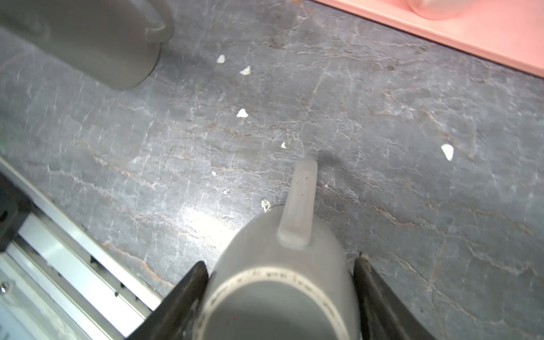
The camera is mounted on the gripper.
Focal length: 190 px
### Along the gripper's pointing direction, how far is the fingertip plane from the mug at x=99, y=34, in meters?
approx. 0.119 m

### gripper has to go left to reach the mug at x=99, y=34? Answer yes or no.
yes

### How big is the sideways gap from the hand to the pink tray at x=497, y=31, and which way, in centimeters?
19.0 cm right

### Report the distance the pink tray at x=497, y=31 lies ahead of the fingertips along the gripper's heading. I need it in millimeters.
approx. 131 mm

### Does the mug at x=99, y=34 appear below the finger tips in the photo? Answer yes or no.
no

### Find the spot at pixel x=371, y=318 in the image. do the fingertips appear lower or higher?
higher

